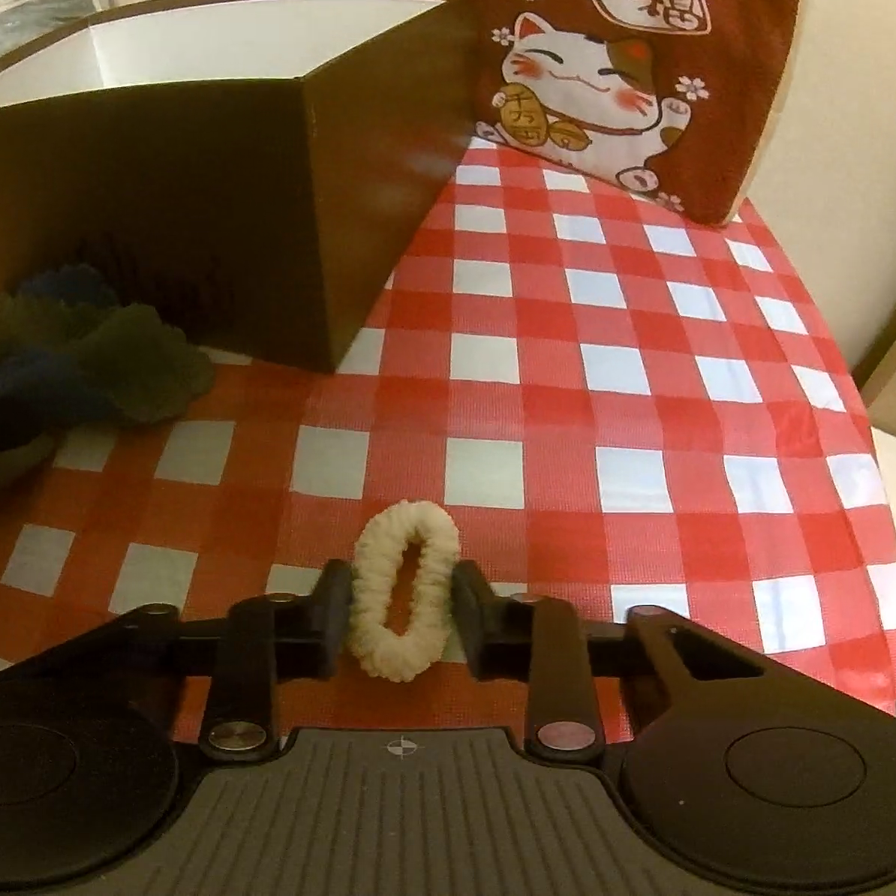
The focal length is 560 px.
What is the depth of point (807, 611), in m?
0.16
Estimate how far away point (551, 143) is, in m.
0.33
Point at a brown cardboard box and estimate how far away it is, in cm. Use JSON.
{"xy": [245, 155], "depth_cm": 14.9}
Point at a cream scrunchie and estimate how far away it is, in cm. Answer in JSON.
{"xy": [387, 653], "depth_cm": 13.8}
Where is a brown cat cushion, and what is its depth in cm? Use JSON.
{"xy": [637, 43], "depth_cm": 24.4}
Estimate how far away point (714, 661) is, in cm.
7.3
